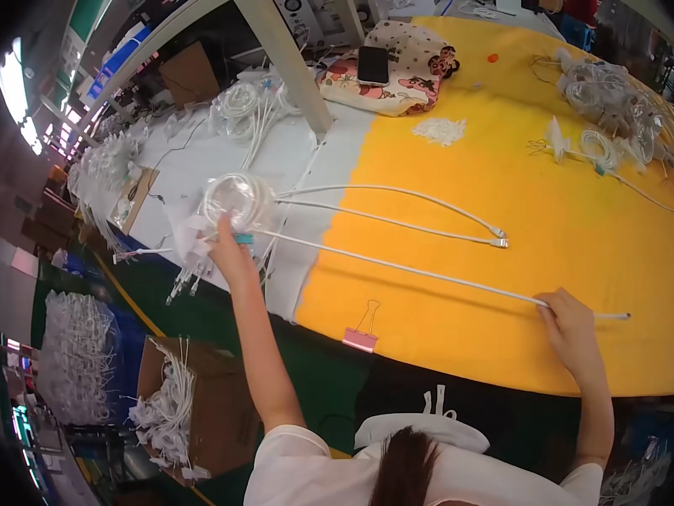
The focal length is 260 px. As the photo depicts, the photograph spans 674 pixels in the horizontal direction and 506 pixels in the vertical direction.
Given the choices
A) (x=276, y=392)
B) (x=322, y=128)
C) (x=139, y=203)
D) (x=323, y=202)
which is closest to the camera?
(x=276, y=392)

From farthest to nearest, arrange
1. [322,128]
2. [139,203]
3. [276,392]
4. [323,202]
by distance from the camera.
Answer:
[139,203], [322,128], [323,202], [276,392]

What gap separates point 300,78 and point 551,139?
50.7cm

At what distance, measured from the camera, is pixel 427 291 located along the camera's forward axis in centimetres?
34.3

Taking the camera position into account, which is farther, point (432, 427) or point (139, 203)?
point (139, 203)

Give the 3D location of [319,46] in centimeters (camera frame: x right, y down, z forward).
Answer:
(-6.7, -68.5, 65.5)

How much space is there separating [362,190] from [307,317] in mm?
244

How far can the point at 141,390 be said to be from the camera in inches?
31.28

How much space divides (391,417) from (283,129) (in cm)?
67.2

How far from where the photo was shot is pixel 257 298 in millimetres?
339

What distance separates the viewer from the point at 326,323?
398 millimetres

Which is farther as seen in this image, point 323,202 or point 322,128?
point 322,128

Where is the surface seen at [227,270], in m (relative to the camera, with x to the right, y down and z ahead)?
(-0.145, 0.024, 0.321)

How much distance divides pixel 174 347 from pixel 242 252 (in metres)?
0.800

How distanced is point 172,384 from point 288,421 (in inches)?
33.53

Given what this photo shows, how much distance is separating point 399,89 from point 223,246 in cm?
45.8

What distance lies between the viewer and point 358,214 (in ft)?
1.466

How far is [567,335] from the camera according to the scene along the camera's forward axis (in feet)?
0.615

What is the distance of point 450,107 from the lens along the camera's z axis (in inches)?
17.94

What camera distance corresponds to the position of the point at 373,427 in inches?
15.21

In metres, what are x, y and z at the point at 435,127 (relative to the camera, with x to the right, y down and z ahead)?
(0.198, -0.253, 0.450)

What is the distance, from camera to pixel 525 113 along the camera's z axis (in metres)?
0.393

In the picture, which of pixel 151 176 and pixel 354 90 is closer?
pixel 354 90
